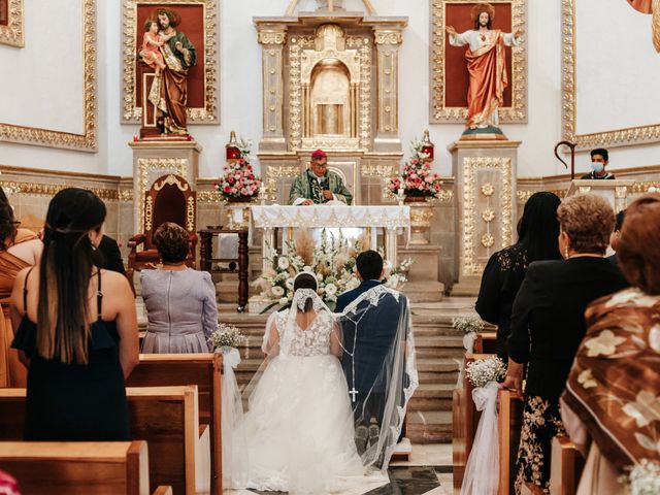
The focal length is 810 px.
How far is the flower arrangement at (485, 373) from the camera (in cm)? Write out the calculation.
Edge pixels: (466, 376), (506, 366)
True span ≈ 19.5 cm
Span in the image = √((506 − 466)² + (376 − 366)²) = 41 px
Distance from the camera = focal length × true span ÷ span in the image = 810 × 19.5 ÷ 41 = 385.2 cm
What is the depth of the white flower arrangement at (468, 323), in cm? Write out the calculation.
Edge pixels: (451, 324), (484, 324)
True span ≈ 21.0 cm
Span in the image = 484 − 451 = 33 px
Distance from the camera = focal length × true span ÷ span in the image = 810 × 21.0 ÷ 33 = 515.5 cm
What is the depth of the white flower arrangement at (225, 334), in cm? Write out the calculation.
Edge pixels: (209, 337), (245, 337)
True span ≈ 21.2 cm
Span in the image = 245 − 209 = 36 px
Distance from the camera = focal length × true span ÷ span in the image = 810 × 21.2 ÷ 36 = 477.0 cm
